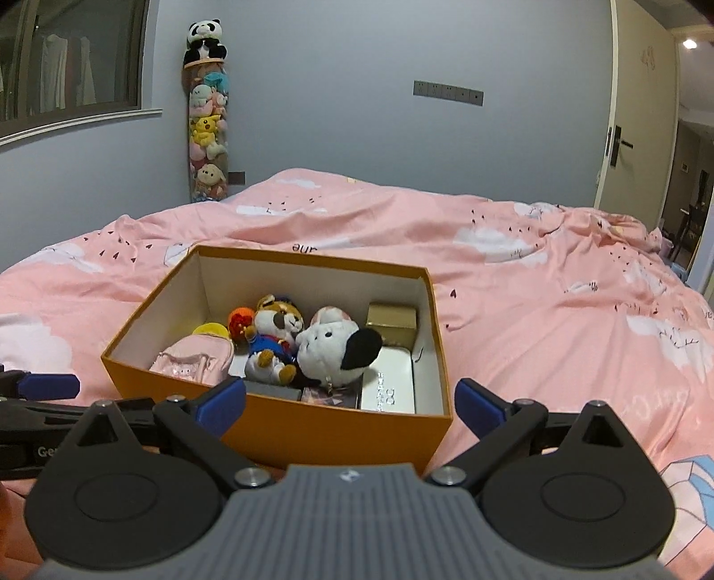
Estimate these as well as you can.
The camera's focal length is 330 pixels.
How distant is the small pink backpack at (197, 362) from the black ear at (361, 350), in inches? 6.5 inches
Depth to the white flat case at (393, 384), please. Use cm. 34.7 centimetres
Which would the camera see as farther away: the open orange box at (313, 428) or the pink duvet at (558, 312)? the pink duvet
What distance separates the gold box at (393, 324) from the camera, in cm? 37.7 centimetres
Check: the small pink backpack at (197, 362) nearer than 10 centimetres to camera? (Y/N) N
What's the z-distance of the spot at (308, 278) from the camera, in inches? 15.7 inches
